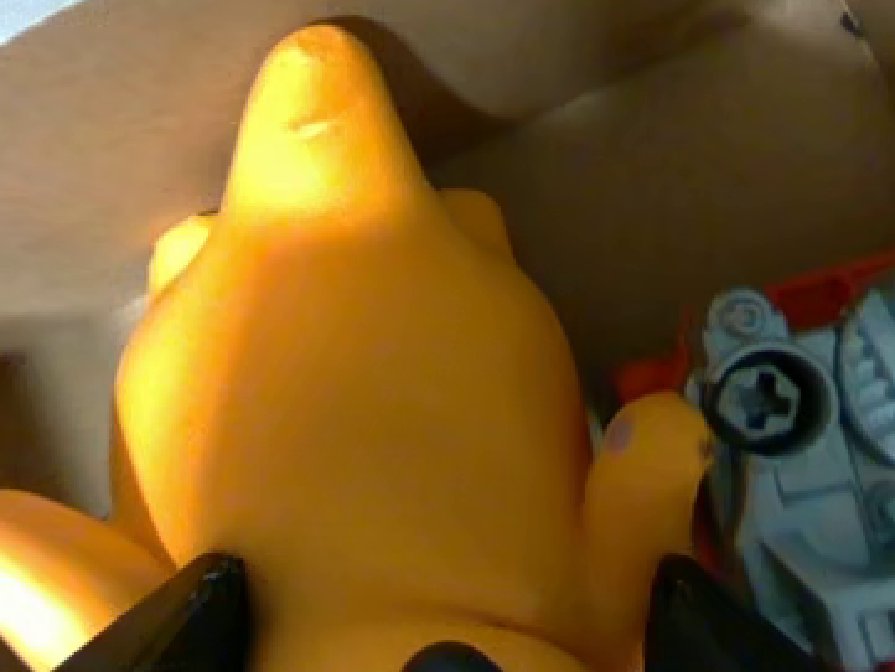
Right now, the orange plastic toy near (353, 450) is 0.8 in from the gripper tips.
